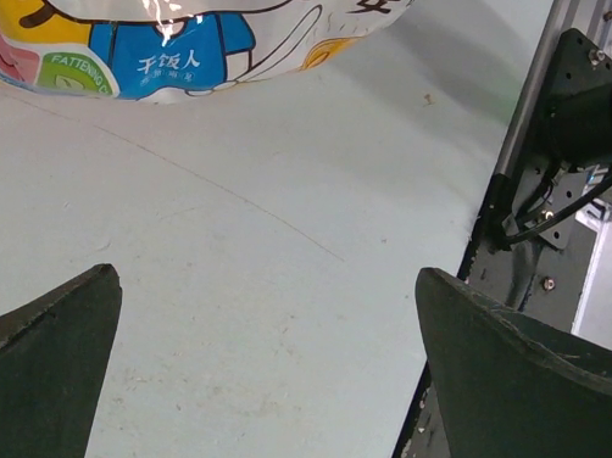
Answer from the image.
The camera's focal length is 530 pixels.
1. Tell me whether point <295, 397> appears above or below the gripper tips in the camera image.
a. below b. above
a
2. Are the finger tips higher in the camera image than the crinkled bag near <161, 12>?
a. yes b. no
b
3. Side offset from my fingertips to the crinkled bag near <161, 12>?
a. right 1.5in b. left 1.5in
b
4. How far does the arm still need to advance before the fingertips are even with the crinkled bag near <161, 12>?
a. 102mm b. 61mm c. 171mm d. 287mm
a
